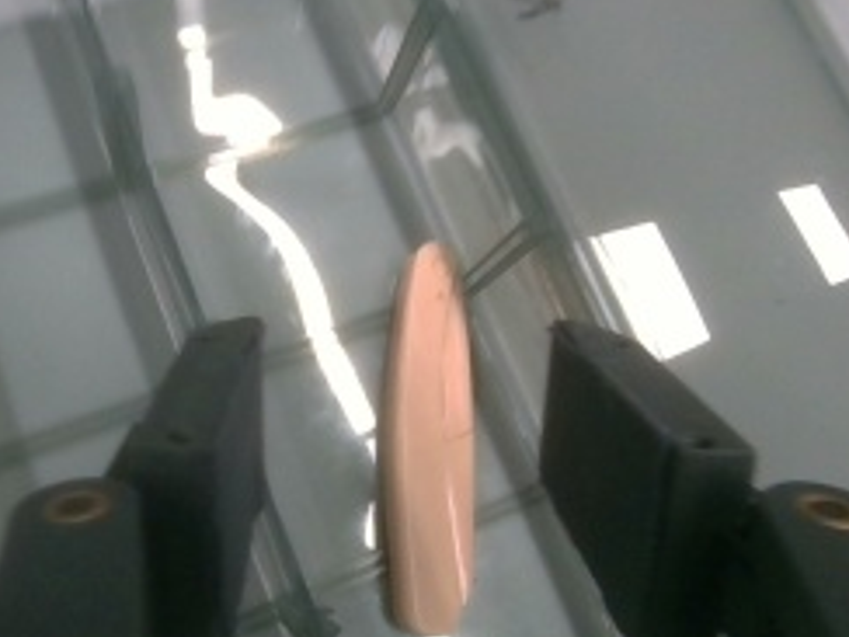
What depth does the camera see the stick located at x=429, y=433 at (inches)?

6 in

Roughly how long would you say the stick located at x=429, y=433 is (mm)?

80 mm

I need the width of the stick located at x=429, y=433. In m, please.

0.02 m

